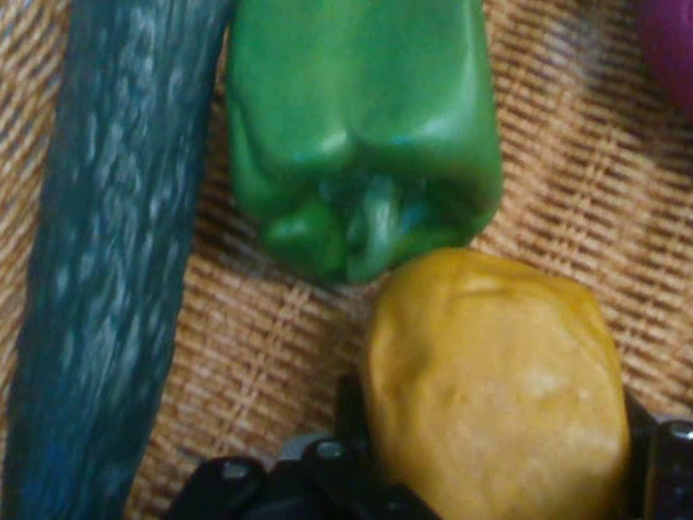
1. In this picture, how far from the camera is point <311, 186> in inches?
7.3
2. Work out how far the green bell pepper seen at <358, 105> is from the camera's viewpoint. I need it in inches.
7.0
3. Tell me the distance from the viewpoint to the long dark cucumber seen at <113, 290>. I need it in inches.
7.0
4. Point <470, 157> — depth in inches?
7.1
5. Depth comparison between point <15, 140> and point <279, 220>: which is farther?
point <15, 140>
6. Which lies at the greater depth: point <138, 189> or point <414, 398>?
point <138, 189>
